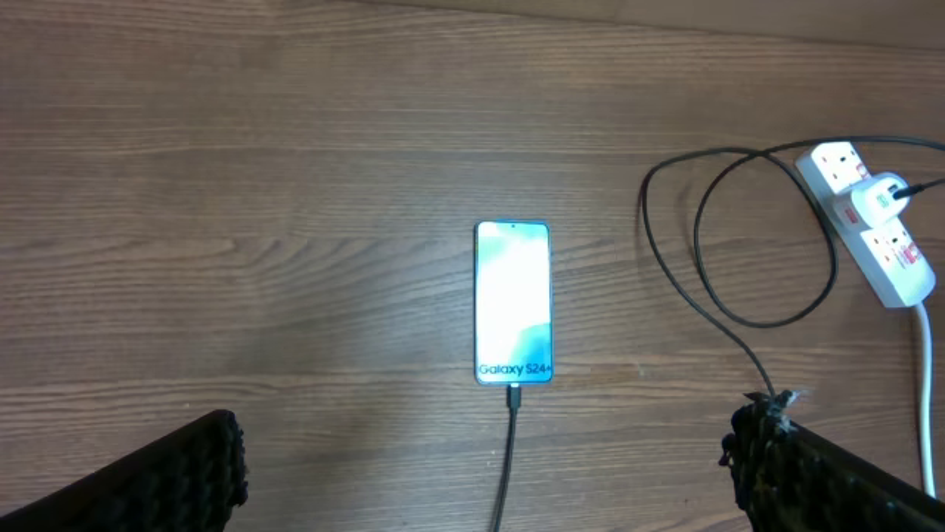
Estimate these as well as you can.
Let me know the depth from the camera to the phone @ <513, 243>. Its depth is about 0.479 m.
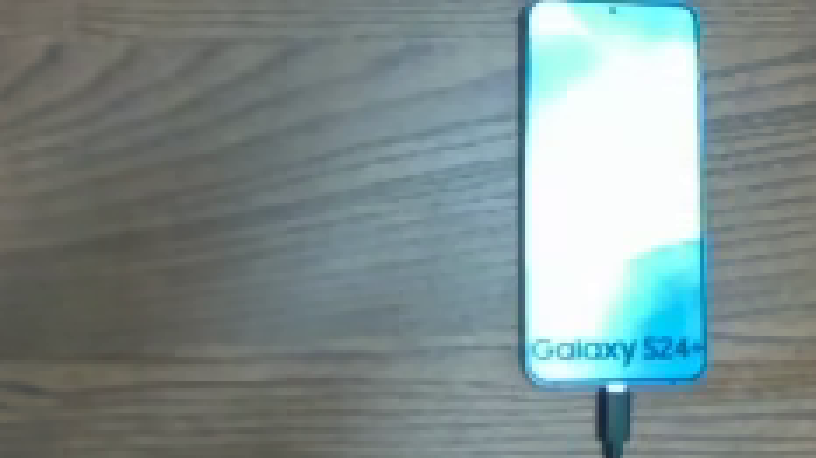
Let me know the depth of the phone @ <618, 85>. Its depth is about 0.477 m.
